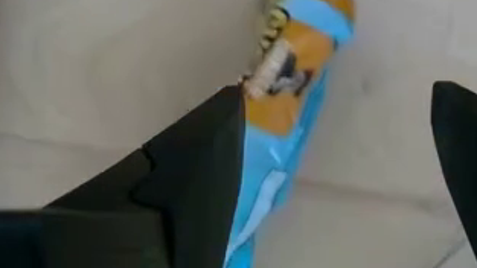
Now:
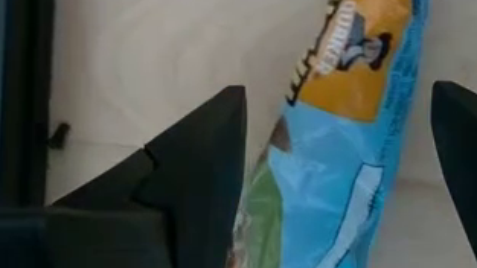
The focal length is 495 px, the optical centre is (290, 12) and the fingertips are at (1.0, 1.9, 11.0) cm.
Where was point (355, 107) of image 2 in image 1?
[276, 124]
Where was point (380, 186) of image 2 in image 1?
[282, 187]
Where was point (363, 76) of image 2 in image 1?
[286, 101]
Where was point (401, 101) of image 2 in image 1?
[308, 120]
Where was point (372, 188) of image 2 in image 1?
[275, 187]
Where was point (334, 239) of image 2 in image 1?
[242, 227]
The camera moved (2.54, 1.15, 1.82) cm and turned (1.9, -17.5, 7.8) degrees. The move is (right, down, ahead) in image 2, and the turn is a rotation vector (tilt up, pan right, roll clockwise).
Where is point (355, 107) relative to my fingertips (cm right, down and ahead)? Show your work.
In image 1: (276, 124)
Lens distortion: small
Without the rotation = (276, 124) rotated by (-1.9, 17.5, -7.8) degrees = (449, 137)
Disparity in x = 449 - 355 = 94 px
Pixels from centre = 449 - 290 = 159 px
Depth = (focal length · move right - pixels from centre · move ahead) / disparity = (495 · 2.54 - 159 · 1.82) / 94 = (1257.3 - 289.38) / 94 = 967.92 / 94 = 10.3 cm
Right of the camera = (x - centre x) · depth / focal length = (355 - 290) · 10.3 / 495 = 1.4 cm
Down from the camera = (y - centre y) · depth / focal length = (107 - 12) · 10.3 / 495 = 2.0 cm
From the fingertips = (right, down, depth) - fingertips = (1.4, 2.0, 10.3) - (1.0, 1.9, 11.0) = (0.4, 0.1, -0.7) cm
Is that point where the fingertips would close? yes
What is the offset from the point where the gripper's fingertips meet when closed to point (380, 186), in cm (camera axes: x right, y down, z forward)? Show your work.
In image 1: (282, 187)
Lens distortion: small
Without the rotation = (282, 187) rotated by (-1.9, 17.5, -7.8) degrees = (465, 204)
Disparity in x = 465 - 380 = 85 px
Pixels from centre = 465 - 290 = 175 px
Depth = (focal length · move right - pixels from centre · move ahead) / disparity = (495 · 2.54 - 175 · 1.82) / 85 = (1257.3 - 318.5) / 85 = 938.8 / 85 = 11.0 cm
Right of the camera = (x - centre x) · depth / focal length = (380 - 290) · 11.0 / 495 = 2.0 cm
Down from the camera = (y - centre y) · depth / focal length = (186 - 12) · 11.0 / 495 = 3.9 cm
From the fingertips = (right, down, depth) - fingertips = (2.0, 3.9, 11.0) - (1.0, 1.9, 11.0) = (1.0, 2.0, 0.0) cm
Is that point where the fingertips would close? no
